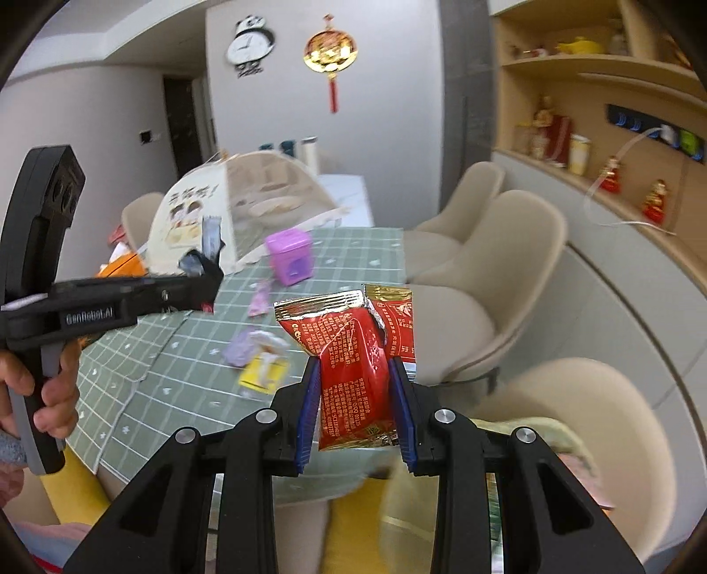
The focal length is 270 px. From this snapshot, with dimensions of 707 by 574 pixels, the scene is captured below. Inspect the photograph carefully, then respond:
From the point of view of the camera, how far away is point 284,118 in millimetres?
1721

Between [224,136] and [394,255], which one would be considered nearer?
[394,255]

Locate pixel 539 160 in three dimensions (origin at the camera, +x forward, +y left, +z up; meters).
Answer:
(0.880, -0.813, 0.596)

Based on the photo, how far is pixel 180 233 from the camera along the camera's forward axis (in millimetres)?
630

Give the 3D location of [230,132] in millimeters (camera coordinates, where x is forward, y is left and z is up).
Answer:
(1748, 992, 1331)

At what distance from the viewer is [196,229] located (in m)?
0.623

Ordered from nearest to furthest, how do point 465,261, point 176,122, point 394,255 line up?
point 394,255 → point 465,261 → point 176,122

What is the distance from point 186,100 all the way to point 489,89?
13.692 ft

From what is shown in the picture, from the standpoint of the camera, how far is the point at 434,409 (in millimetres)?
84

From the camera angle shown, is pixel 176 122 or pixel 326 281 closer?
pixel 326 281

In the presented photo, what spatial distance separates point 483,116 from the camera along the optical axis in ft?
3.690

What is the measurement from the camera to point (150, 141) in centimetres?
210.9

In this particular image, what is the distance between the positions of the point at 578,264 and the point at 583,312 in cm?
15.2

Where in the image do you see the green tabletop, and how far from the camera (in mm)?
[186,353], 410 mm

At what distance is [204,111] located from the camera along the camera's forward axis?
10.260 ft

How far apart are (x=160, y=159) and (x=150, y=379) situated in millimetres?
3367

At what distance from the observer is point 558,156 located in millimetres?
872

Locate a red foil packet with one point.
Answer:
[354, 367]

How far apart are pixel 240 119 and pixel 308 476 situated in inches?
90.97

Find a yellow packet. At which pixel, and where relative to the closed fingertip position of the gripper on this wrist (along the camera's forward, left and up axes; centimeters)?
(264, 375), offset (21.5, 12.2, -7.0)
